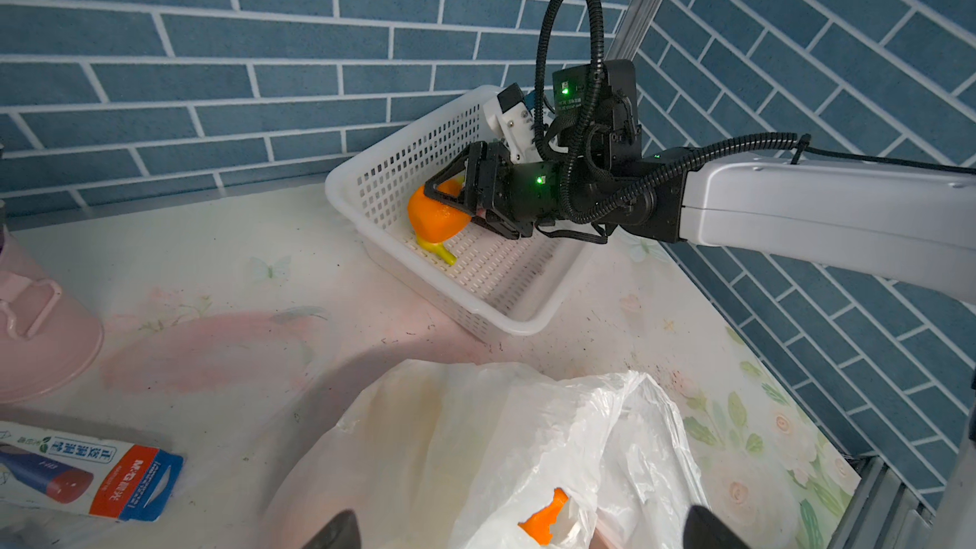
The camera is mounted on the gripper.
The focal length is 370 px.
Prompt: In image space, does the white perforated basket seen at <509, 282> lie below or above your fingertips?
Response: Above

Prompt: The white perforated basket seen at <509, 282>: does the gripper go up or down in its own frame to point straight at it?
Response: Down

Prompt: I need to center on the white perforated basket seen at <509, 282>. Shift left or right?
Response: Left

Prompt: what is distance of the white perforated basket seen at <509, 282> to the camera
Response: 51.0 cm

